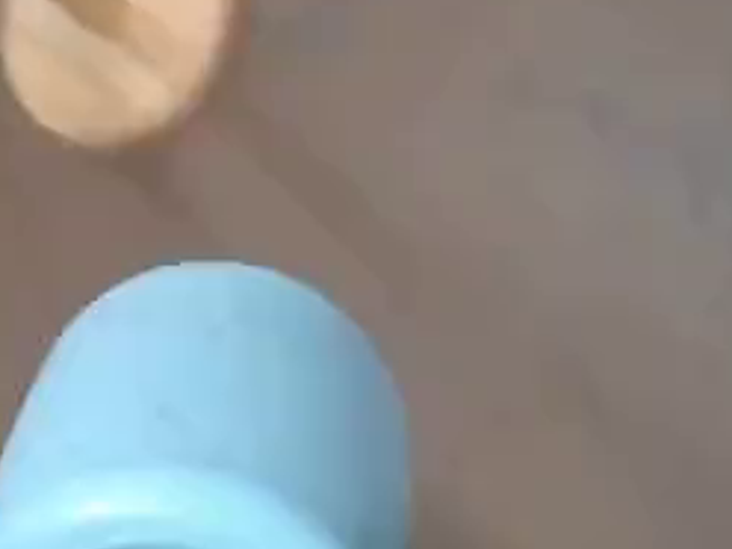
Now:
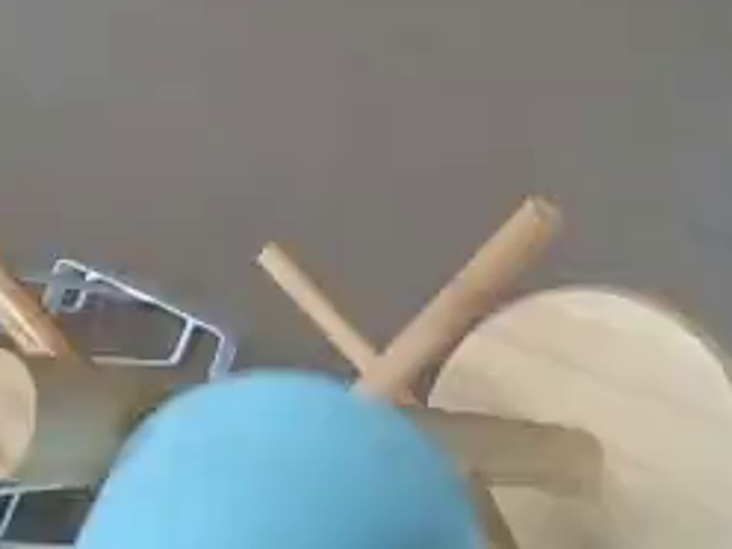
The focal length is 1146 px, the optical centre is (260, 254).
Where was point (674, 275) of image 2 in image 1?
out of view
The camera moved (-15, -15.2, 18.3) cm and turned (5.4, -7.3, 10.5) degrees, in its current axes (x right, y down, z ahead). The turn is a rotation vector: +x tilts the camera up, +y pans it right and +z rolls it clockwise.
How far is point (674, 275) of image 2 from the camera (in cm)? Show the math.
In image 1: out of view, so can't triangulate
Estimated depth ≈ 48.0 cm
